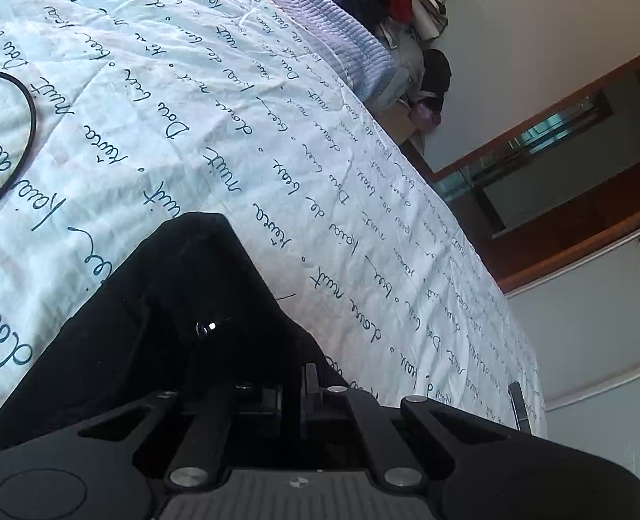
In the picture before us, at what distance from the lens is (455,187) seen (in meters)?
3.067

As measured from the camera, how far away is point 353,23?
2.900 feet

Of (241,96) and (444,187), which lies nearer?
(241,96)

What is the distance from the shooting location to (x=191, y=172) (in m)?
0.250

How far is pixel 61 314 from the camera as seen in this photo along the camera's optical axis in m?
0.148

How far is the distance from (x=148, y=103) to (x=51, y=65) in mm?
91

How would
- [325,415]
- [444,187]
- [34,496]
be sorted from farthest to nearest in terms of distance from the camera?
[444,187] > [325,415] > [34,496]

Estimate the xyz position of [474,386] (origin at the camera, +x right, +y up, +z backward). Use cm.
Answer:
(21.7, -17.1, -45.4)

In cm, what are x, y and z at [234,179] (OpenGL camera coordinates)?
(-6.8, 6.5, -28.2)

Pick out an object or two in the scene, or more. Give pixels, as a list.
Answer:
- looped black cable (25, 152)
- black fabric pants (145, 328)

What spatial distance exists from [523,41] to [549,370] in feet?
6.518

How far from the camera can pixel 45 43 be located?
0.620 ft

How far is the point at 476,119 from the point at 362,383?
2433 millimetres

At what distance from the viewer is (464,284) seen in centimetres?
57.7

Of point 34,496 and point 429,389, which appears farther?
point 429,389

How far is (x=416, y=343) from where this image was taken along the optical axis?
0.380 meters

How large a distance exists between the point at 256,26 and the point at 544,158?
4.070m

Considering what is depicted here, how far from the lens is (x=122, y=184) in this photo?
0.203m
